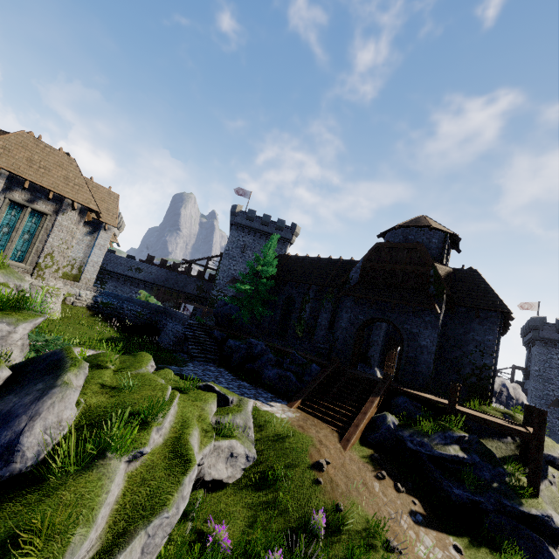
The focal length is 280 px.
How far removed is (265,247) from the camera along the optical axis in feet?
84.1

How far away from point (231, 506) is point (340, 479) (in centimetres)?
369

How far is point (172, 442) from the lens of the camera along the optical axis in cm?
704

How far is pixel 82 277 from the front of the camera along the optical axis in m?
22.5

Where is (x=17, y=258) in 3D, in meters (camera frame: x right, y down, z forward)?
(-16.24, -1.32, 17.30)

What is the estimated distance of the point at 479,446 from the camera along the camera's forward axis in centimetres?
1198

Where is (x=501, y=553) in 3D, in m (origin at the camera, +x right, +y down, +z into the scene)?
(7.38, 9.09, 9.28)

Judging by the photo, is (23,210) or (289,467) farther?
(23,210)

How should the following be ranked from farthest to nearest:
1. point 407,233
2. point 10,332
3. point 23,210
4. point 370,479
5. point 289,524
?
1. point 407,233
2. point 23,210
3. point 370,479
4. point 289,524
5. point 10,332

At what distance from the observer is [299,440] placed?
33.7 ft

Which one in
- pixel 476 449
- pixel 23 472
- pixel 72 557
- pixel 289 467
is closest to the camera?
pixel 72 557

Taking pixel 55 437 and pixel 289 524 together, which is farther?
pixel 289 524

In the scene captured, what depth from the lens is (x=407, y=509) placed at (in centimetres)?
936

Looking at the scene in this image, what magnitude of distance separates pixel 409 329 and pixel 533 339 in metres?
37.1

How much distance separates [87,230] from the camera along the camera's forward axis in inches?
889

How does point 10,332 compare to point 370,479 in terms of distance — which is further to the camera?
point 370,479

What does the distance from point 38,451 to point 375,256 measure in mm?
19163

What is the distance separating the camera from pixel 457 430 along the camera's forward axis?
459 inches

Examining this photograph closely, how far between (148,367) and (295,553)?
6738mm

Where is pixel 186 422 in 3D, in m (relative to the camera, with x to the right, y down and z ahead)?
(-2.65, 4.07, 7.96)

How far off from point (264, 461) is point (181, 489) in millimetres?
4067

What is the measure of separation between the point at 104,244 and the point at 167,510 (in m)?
23.3

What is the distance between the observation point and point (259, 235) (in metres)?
46.0
